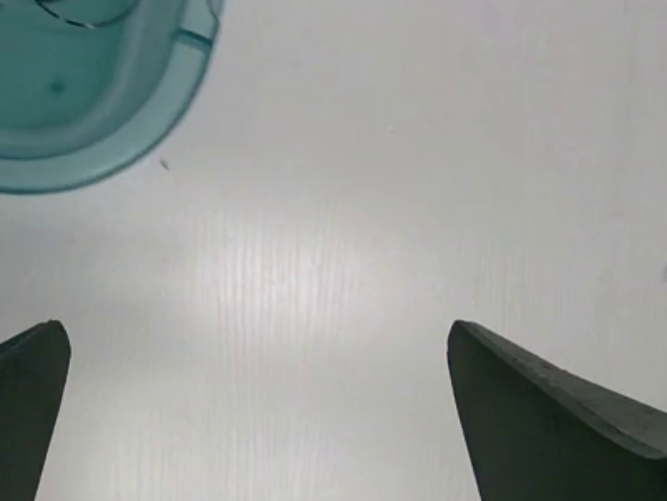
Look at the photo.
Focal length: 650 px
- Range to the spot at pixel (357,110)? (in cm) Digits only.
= 38.3
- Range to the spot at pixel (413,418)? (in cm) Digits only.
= 39.9
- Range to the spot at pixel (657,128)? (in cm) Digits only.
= 46.1
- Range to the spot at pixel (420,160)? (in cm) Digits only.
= 39.8
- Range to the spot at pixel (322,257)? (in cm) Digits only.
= 37.6
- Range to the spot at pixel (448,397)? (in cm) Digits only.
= 40.7
